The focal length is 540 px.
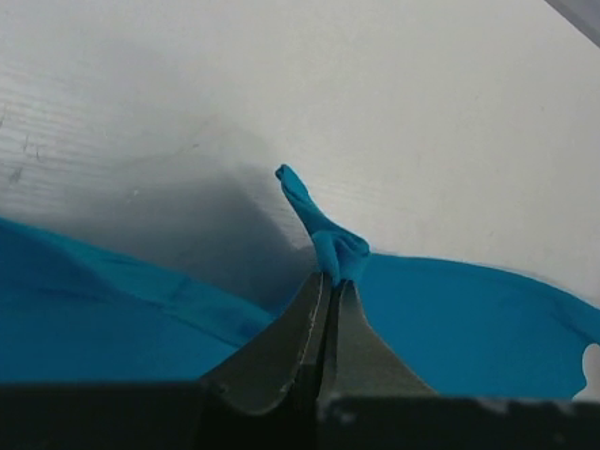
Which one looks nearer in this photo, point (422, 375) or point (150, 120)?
point (150, 120)

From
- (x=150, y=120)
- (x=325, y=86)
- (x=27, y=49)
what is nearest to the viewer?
(x=27, y=49)

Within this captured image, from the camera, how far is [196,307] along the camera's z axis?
28.0 centimetres

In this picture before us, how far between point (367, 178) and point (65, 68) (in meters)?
0.192

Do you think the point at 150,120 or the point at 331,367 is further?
the point at 150,120

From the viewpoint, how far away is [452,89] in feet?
1.324

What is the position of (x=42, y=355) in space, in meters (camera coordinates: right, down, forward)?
(-0.118, 0.060, 0.255)

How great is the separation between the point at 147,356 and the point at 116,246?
0.189ft

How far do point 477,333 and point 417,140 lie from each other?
0.174 metres

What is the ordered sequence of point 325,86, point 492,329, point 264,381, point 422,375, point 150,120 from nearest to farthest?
point 264,381 → point 150,120 → point 325,86 → point 422,375 → point 492,329

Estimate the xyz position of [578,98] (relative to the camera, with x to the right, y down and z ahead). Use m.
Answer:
(0.281, -0.127, 0.513)

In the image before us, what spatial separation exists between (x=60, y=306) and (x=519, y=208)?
0.381 metres

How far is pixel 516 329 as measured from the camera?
1.540ft

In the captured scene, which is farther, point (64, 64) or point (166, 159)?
point (166, 159)

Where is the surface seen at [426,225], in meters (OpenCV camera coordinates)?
(0.097, 0.000, 0.401)

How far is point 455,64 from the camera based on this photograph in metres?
0.403

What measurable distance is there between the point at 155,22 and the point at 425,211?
22.8 cm

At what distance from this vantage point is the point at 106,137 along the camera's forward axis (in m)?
0.266

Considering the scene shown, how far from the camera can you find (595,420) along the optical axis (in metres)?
0.031

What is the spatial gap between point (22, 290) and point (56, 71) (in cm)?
10.0

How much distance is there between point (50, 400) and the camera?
0.035 metres

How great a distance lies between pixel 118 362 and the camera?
27.0cm

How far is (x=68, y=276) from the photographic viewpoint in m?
0.254
